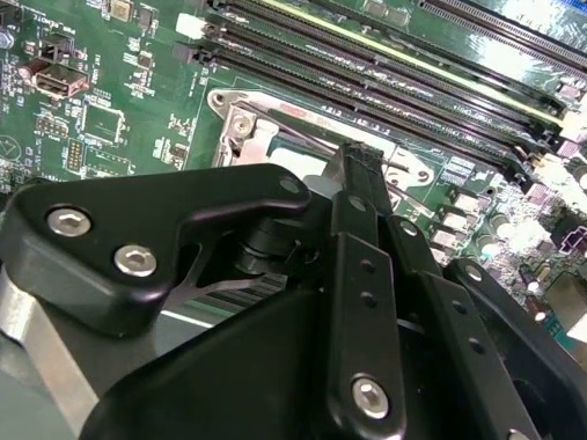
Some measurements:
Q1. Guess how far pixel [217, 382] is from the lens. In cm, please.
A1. 6.7 cm.

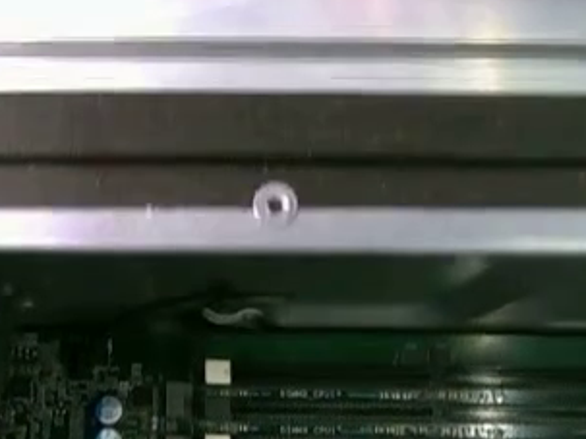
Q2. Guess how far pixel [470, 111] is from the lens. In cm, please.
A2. 9.2 cm.

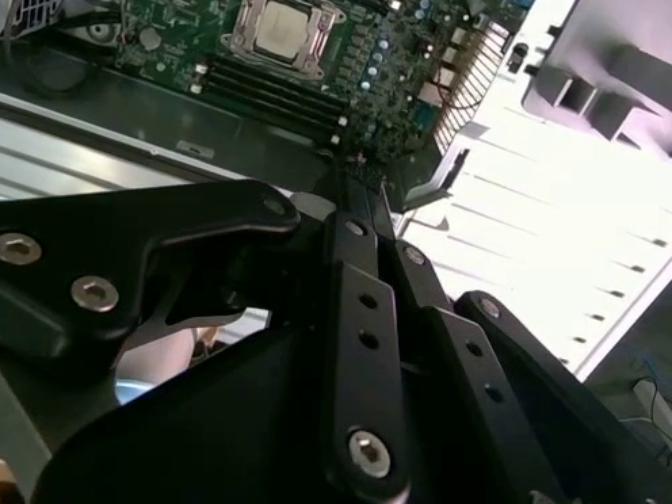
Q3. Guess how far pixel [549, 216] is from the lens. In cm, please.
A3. 61.8 cm.

